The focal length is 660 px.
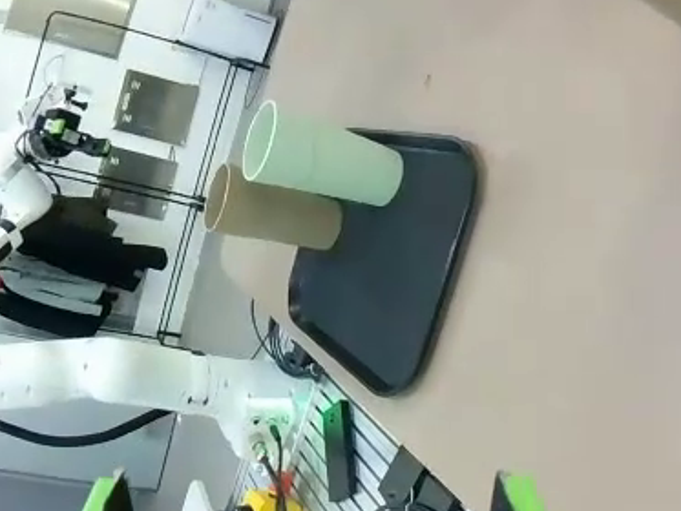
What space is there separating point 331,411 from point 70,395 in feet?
1.40

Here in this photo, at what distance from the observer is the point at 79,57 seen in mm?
4102

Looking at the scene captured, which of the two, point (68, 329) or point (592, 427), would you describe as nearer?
point (592, 427)

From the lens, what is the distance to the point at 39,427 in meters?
4.09

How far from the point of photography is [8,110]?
3998mm

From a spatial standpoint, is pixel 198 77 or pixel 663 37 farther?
pixel 198 77

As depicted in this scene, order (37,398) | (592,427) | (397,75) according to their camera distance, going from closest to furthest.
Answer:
(592,427), (397,75), (37,398)

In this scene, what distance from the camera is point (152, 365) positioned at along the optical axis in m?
1.01

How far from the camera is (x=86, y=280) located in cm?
421.6

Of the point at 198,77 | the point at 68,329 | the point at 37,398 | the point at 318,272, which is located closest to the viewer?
the point at 318,272

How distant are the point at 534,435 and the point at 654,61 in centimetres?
29.1

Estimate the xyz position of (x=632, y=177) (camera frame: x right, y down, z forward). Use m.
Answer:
(0.209, -0.058, 0.435)

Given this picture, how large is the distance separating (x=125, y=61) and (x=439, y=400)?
424.2 cm

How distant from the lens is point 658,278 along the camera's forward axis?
1.308 feet

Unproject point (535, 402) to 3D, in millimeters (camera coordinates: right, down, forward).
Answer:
(149, 108, 471)

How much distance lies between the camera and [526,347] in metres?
0.49

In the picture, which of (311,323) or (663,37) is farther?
(311,323)

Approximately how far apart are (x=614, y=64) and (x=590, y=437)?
27.9 centimetres

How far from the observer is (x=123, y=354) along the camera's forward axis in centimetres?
97.7

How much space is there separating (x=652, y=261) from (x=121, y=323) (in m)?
4.57

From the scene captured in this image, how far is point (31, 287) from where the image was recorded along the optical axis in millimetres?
3986

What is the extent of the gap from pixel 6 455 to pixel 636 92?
469.0 cm

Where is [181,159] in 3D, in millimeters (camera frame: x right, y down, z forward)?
(-1117, -692, 4523)
